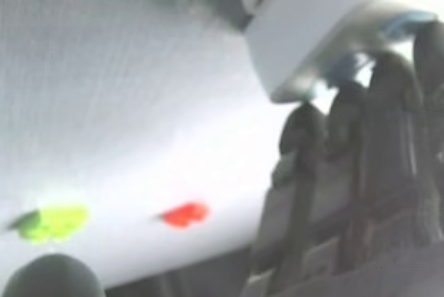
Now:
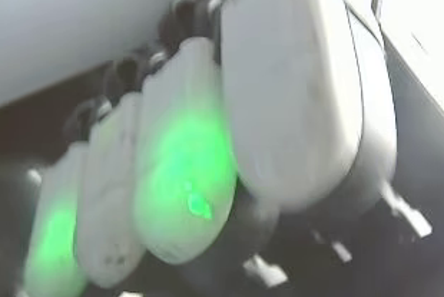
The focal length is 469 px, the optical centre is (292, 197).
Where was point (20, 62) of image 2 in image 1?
[126, 268]
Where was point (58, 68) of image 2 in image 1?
[145, 269]
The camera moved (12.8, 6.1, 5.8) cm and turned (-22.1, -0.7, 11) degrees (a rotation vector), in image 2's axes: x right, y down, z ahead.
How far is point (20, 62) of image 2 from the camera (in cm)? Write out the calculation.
Match in image 1: (126, 268)
Lens distortion: small
With the camera's turn undone = (126, 268) rotated by (22.1, 0.7, -11) degrees = (131, 116)
Parallax in x = 131 - 20 = 111 px
Pixels from centre = 131 - 292 = -161 px
Depth = (focal length × move right - pixels from centre × move ahead) / parallax = (469 × 12.8 - (-161) × 5.8) / 111 = (6003.2 - (-933.8)) / 111 = 6937 / 111 = 62.5 cm
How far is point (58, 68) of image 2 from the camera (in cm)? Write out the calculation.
Match in image 1: (145, 269)
Lens distortion: small
With the camera's turn undone = (145, 269) rotated by (22.1, 0.7, -11) degrees = (150, 113)
Parallax in x = 150 - 58 = 92 px
Pixels from centre = 150 - 292 = -142 px
Depth = (focal length × move right - pixels from centre × move ahead) / parallax = (469 × 12.8 - (-142) × 5.8) / 92 = (6003.2 - (-823.6)) / 92 = 6826.8 / 92 = 74.2 cm
